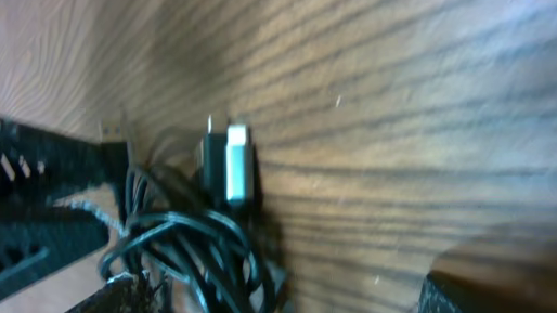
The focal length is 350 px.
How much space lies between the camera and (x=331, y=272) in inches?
4.68

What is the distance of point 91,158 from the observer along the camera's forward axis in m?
0.121

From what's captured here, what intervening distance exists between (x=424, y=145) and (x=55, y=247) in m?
0.103

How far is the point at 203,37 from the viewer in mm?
149

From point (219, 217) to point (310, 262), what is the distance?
3.7 centimetres

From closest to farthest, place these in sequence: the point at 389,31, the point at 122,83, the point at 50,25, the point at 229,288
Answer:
the point at 389,31
the point at 229,288
the point at 122,83
the point at 50,25

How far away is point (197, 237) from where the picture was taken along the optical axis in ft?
0.421

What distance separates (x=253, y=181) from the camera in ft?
0.444

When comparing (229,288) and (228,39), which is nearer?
(229,288)

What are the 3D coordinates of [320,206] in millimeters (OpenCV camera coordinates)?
(14, 17, 118)

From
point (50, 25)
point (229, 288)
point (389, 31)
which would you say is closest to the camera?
point (389, 31)

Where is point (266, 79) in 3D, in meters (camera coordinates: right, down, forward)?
(-0.004, -0.028, 0.127)

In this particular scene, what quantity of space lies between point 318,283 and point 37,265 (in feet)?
0.282

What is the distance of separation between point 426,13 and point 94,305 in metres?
0.099

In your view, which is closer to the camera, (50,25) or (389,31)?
(389,31)

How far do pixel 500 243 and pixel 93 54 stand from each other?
247 millimetres

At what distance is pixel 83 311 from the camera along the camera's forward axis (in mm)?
68

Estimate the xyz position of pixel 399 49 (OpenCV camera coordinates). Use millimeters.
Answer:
(32, -28, 92)

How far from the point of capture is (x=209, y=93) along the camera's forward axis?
15.2 cm

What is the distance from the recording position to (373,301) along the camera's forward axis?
108 mm

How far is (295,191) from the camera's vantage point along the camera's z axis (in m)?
0.125

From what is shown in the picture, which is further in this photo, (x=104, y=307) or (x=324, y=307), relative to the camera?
(x=324, y=307)
